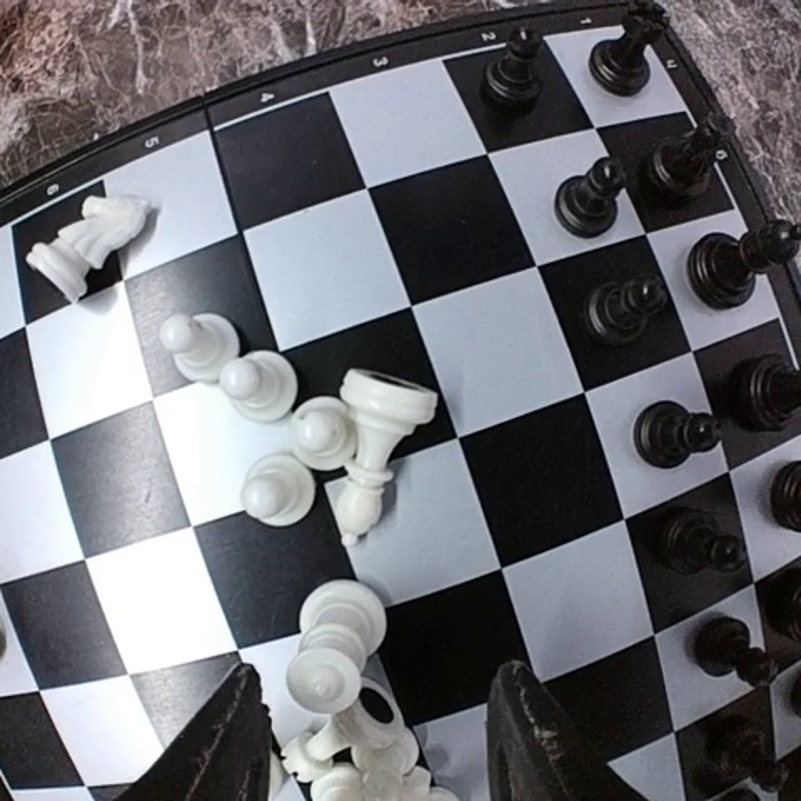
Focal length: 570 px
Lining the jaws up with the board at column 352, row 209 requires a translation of 0.6 cm left and 7.2 cm up.
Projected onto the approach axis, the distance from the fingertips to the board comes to 7.6 cm.
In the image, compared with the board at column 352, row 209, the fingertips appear lower.
